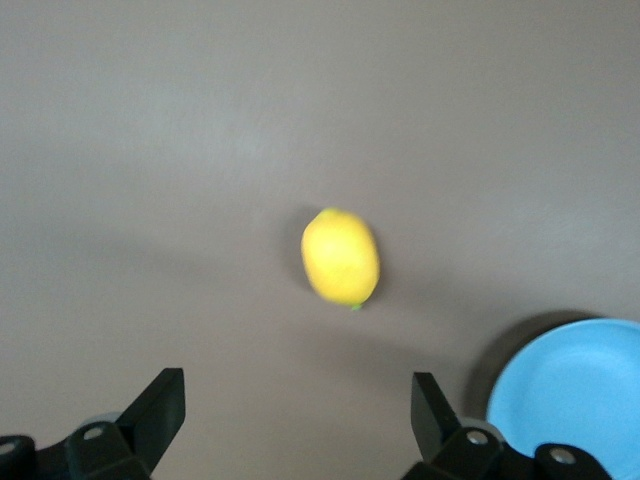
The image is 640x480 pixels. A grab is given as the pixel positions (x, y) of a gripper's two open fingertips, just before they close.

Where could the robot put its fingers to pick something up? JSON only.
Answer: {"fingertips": [[296, 268], [386, 245]]}

